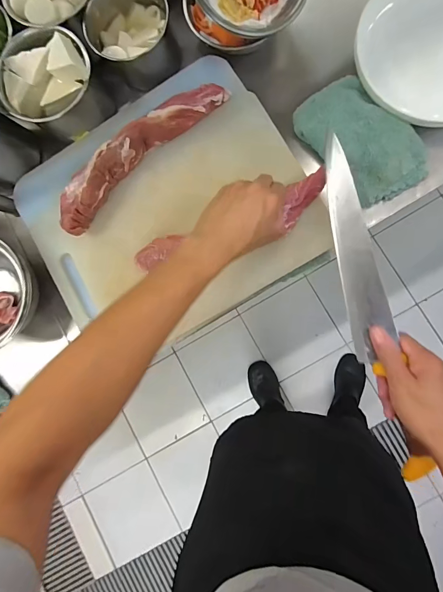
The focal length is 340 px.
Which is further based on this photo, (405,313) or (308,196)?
(405,313)

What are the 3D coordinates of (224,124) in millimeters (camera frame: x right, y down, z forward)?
(5, -247, 466)

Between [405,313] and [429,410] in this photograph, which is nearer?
[429,410]

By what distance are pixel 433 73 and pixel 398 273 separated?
0.94 metres

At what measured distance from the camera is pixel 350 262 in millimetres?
400

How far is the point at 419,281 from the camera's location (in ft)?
4.16

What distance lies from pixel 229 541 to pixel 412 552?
27.1 centimetres

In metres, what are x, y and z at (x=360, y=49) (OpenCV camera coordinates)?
(0.194, -0.345, 0.430)

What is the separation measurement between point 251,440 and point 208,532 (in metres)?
0.19

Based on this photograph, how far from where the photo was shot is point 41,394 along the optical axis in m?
0.28

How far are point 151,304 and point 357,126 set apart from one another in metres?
0.37

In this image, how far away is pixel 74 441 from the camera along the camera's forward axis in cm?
28.3

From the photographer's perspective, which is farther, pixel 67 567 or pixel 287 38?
pixel 67 567

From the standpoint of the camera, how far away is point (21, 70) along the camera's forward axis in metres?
0.47

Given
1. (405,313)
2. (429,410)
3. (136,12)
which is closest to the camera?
(429,410)

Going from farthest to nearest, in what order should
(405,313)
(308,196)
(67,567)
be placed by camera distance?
(67,567)
(405,313)
(308,196)

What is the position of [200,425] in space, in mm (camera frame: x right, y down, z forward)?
(-79, 514, 1438)

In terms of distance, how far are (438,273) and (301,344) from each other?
1.953 feet

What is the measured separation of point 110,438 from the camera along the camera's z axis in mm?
1468

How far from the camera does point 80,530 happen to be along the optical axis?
151.9 cm

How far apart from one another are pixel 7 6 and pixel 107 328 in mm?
512

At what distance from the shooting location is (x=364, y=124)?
43.3 cm

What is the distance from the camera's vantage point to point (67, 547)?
1.59 metres
